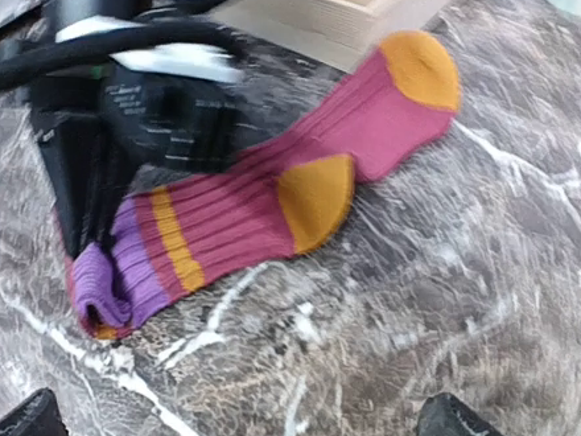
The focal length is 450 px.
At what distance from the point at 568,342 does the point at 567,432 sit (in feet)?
0.142

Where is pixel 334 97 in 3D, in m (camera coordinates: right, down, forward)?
(0.029, -0.076, 0.279)

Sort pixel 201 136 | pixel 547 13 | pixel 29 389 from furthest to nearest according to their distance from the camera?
pixel 547 13
pixel 29 389
pixel 201 136

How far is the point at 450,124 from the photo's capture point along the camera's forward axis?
273 mm

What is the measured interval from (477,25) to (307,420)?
0.340 meters

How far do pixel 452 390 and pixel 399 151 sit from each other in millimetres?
137

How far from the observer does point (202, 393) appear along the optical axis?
18.2 centimetres

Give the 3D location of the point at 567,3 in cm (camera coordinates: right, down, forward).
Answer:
(28.0, -20.5, 35.8)

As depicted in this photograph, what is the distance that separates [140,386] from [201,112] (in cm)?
12.7

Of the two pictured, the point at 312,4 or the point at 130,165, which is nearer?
the point at 130,165

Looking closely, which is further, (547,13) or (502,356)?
(547,13)

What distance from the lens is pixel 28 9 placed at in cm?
40.9

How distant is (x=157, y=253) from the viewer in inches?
8.55

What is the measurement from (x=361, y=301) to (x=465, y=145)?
0.409 ft

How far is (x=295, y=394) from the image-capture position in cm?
18.1

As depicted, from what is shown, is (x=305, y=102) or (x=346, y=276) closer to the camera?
(x=346, y=276)

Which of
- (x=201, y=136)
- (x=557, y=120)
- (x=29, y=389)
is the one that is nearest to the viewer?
(x=201, y=136)

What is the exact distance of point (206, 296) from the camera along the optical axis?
21.0cm

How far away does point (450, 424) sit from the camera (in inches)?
3.18

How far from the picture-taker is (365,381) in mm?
184

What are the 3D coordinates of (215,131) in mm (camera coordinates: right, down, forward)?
(-22, -25, 129)

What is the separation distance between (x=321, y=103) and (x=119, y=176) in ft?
0.454

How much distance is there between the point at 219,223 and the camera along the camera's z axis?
228 millimetres
